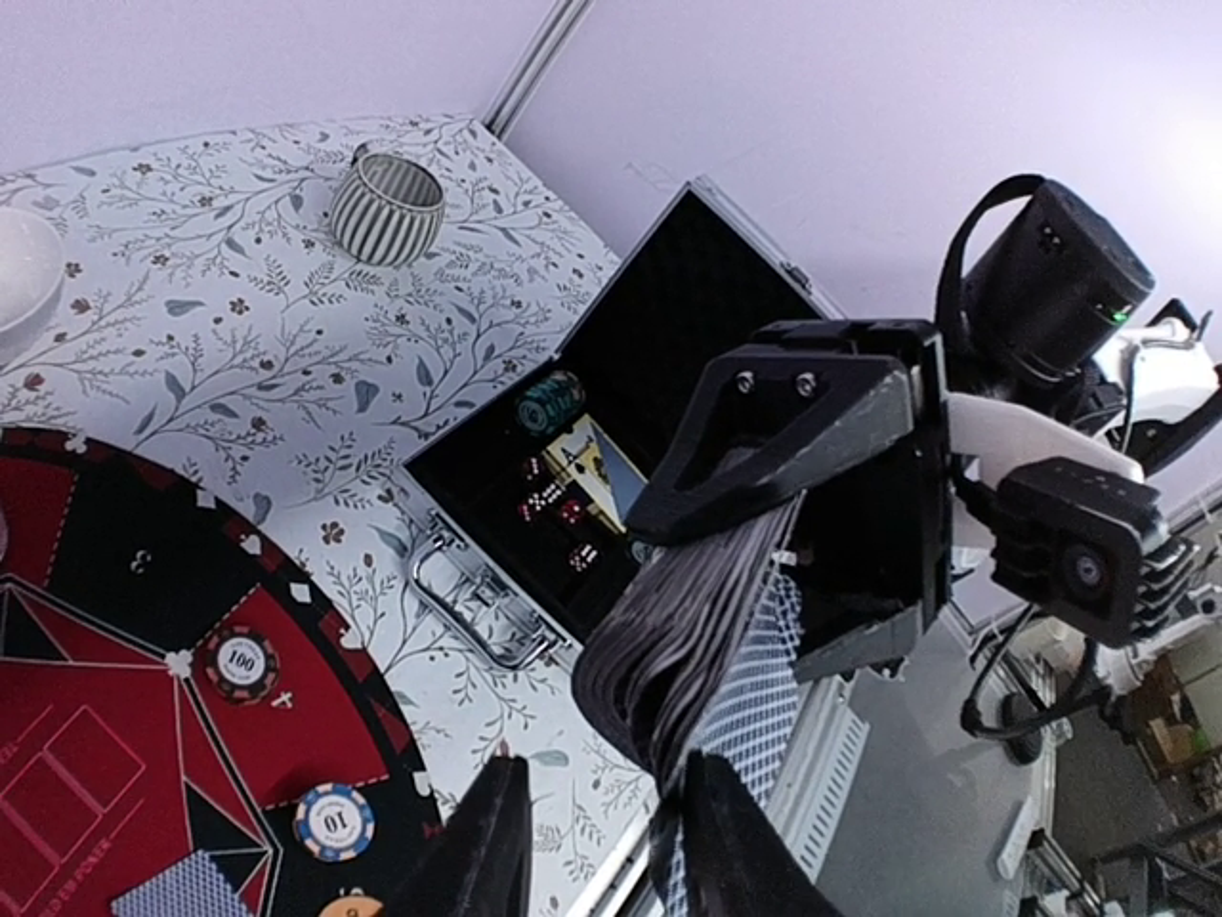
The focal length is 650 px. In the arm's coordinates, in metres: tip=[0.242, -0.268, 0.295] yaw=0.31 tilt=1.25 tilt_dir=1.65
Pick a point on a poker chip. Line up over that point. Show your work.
Poker chip: at (333, 822)
Spot straight below the gripper: (310, 851)
Gap right in the image ~ 0.010 m
Gap up in the image ~ 0.018 m
Image right, in the arm's axes = (cos(yaw), sin(yaw)) = (cos(0.31), sin(0.31)) = (0.952, 0.305)
Image up, in the arm's axes = (-sin(yaw), cos(yaw)) = (-0.305, 0.952)
Move = gap right * image right + gap up * image up = 0.010 * (0.952, 0.305) + 0.018 * (-0.305, 0.952) = (0.004, 0.020) m
Target = tip + move = (0.242, -0.268) + (0.004, 0.020) = (0.246, -0.248) m
Length of the move = sqrt(0.004**2 + 0.020**2) = 0.02040 m
Lined up before moving (within 0.02 m)? 0.02040 >= 0.02, so no
